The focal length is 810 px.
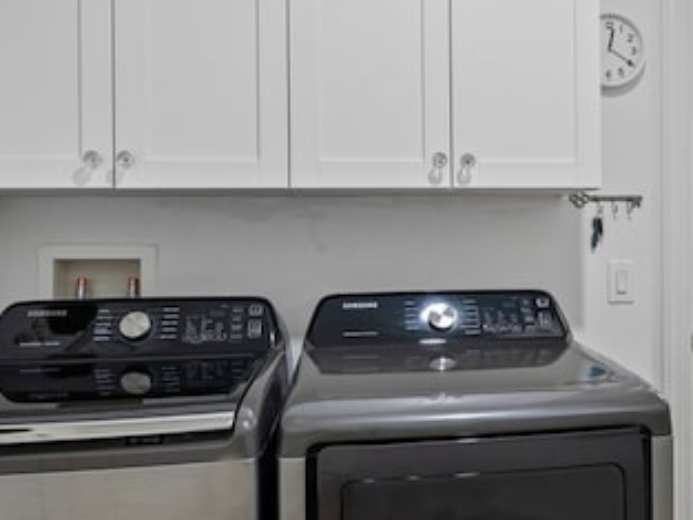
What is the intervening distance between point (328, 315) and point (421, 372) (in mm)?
421

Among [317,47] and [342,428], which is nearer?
[342,428]

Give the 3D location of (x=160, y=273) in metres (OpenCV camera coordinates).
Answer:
(-0.44, 0.03, 2.02)

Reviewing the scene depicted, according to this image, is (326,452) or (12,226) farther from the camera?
(12,226)

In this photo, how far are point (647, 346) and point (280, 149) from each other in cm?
113

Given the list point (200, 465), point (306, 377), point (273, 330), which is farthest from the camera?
point (273, 330)

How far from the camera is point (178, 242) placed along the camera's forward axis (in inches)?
79.6

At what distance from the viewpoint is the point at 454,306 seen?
75.4 inches

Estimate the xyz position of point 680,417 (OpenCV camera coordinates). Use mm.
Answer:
(892, 422, 2080)

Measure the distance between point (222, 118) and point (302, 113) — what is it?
6.4 inches

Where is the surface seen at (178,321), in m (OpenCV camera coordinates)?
(-0.36, 0.13, 1.84)

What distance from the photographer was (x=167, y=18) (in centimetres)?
170

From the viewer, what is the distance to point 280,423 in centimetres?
135

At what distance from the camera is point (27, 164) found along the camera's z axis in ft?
5.64

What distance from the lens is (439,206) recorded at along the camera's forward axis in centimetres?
204

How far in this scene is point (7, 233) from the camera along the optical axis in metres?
2.03

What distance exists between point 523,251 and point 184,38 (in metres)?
0.97

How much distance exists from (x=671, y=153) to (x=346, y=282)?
930 mm

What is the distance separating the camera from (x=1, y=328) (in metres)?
1.86

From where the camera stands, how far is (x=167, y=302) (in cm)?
186

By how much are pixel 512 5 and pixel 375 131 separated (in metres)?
0.41

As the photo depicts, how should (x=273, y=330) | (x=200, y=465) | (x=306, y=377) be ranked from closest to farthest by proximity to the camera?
(x=200, y=465) → (x=306, y=377) → (x=273, y=330)

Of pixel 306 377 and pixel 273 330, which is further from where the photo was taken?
pixel 273 330
